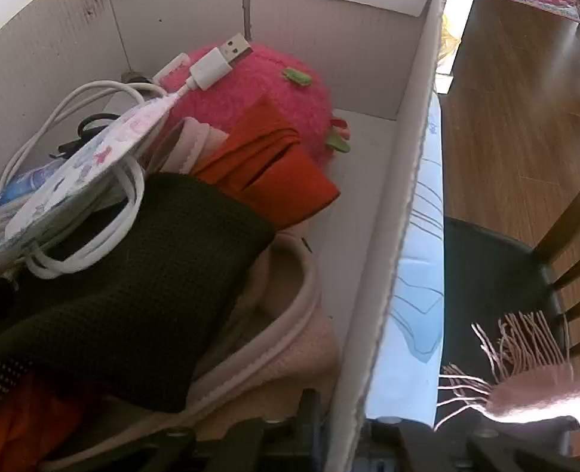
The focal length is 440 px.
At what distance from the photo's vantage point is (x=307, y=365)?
0.15 meters

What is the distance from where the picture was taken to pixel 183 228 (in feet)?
0.49

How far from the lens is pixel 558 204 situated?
1.17m

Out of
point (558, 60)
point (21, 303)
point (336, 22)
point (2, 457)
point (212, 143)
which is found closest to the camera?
point (2, 457)

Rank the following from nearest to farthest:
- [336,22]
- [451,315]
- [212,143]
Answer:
1. [212,143]
2. [336,22]
3. [451,315]

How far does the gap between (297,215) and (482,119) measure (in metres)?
1.39

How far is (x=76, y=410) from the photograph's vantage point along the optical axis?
5.66 inches

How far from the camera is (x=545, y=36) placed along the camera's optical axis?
1.75 meters

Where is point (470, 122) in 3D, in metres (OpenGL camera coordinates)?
(0.576, 0.385, -1.350)

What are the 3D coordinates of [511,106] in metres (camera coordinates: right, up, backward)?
(0.771, 0.490, -1.415)

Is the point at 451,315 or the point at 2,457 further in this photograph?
the point at 451,315

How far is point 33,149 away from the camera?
0.760 feet

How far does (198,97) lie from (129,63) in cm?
15.6

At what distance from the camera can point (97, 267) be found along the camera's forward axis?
14.3cm

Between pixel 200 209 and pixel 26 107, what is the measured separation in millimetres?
156

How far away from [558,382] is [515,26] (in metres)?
1.93

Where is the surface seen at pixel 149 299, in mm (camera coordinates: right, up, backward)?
(-45, -19, -136)

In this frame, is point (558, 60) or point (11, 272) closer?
point (11, 272)

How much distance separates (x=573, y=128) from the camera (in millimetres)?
1382

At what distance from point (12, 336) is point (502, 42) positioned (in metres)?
2.04

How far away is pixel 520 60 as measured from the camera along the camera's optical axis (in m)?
1.60

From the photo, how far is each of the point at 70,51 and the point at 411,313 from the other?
257 millimetres

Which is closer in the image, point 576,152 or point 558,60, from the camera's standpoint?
point 576,152
